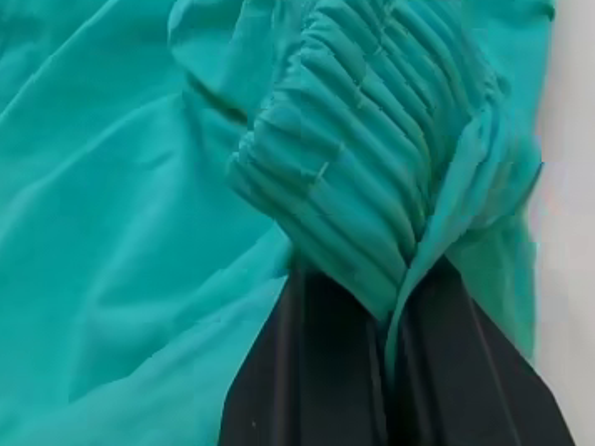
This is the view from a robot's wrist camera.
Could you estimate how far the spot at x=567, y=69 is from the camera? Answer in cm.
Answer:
22.7
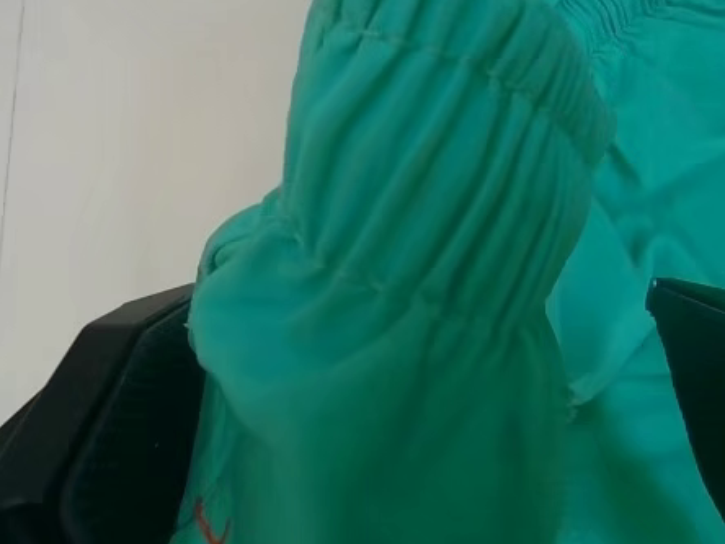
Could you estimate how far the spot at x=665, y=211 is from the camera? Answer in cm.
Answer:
14.5
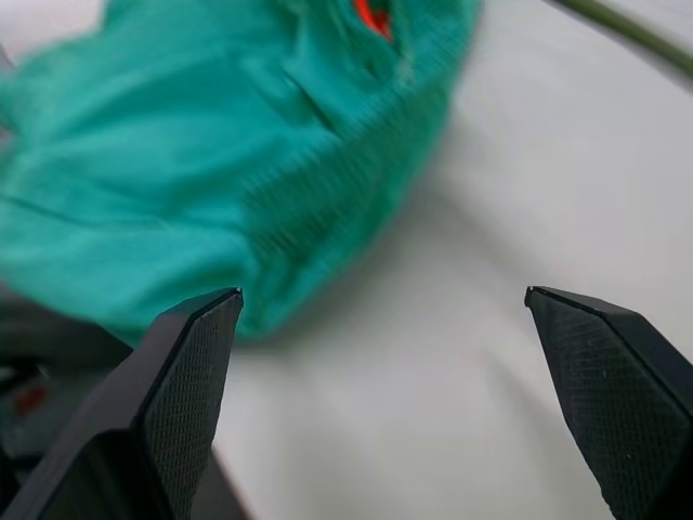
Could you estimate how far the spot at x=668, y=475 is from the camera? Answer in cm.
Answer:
6.2
